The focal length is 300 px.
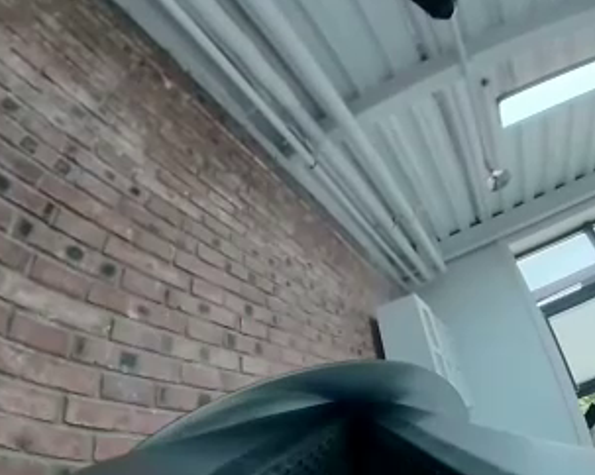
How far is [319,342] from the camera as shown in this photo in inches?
46.55

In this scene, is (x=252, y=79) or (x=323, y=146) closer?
(x=252, y=79)

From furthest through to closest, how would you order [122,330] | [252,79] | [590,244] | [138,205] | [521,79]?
[590,244] > [521,79] > [252,79] > [138,205] > [122,330]

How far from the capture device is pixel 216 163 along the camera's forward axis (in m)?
1.14

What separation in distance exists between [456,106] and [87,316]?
2.22 meters

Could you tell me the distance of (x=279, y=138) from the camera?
5.405 ft

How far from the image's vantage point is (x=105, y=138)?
0.74 m

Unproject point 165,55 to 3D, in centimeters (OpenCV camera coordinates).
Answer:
(-56.4, -74.9, 112.5)

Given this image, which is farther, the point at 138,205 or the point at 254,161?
the point at 254,161

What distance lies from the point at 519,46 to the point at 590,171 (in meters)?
2.06

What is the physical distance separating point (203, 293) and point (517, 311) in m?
2.64

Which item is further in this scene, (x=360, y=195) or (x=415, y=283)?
(x=415, y=283)

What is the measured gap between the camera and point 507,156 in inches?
82.58

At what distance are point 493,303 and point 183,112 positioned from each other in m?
2.78

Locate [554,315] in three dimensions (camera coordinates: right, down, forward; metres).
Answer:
(2.461, 0.739, 2.157)

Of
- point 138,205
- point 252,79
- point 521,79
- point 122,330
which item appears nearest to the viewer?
point 122,330

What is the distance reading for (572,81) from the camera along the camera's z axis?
112.1cm

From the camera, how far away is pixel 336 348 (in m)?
1.27

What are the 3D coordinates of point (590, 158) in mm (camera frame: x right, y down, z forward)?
(2780, -845, 2010)

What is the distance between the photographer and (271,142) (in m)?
1.65

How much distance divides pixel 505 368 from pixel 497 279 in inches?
33.83

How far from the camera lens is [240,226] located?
110.3 centimetres

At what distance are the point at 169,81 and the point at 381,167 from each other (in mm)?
1164
